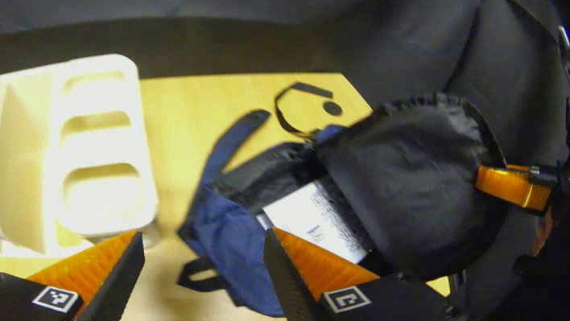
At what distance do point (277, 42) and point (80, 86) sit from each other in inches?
16.48

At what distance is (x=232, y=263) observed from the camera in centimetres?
30.1

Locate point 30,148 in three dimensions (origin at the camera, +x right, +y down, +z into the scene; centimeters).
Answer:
(-35.9, -0.6, 23.0)

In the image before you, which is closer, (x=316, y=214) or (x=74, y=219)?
(x=74, y=219)

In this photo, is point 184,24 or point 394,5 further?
point 394,5

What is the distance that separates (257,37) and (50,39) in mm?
421

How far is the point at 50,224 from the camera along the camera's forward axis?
24.1 cm

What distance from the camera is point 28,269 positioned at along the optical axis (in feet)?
0.612

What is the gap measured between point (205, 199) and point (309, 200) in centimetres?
14.9

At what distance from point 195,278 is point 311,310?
0.920 ft

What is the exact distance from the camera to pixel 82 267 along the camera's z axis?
0.254 ft

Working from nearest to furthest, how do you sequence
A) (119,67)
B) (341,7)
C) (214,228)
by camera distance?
1. (119,67)
2. (214,228)
3. (341,7)

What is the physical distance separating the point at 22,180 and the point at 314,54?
0.651 m

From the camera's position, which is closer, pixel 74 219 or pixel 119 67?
pixel 74 219

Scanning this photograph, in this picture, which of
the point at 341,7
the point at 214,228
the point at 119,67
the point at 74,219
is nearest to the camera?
the point at 74,219

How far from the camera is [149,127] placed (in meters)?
0.407

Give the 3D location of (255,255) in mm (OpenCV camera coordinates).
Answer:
(-31, 141, 313)

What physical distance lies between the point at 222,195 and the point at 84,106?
218 millimetres

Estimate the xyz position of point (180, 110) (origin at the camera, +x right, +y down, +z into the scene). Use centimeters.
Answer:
(-19.8, -10.8, 45.0)

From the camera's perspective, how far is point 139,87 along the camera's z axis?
17.51 inches

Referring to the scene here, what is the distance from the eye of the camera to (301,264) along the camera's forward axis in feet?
0.369

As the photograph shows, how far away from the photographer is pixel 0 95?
0.156 m

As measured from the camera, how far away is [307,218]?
359 mm
